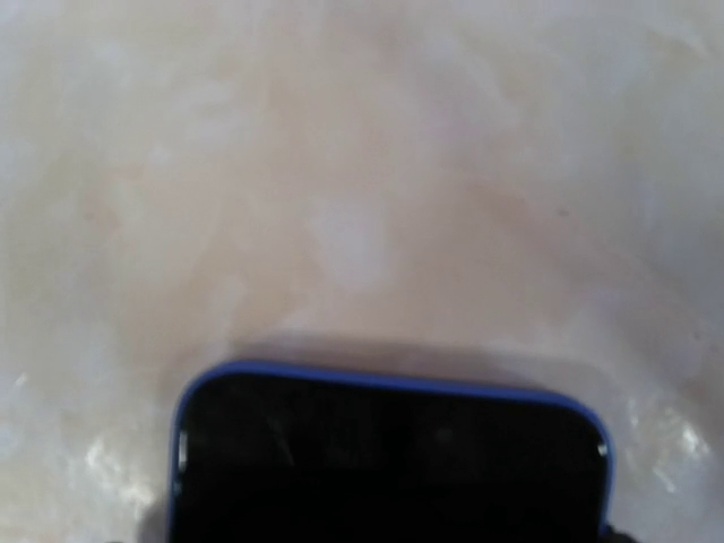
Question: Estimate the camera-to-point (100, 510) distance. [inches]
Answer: 3.8 inches

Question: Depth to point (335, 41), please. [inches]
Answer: 3.9 inches

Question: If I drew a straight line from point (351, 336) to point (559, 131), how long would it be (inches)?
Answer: 2.0 inches

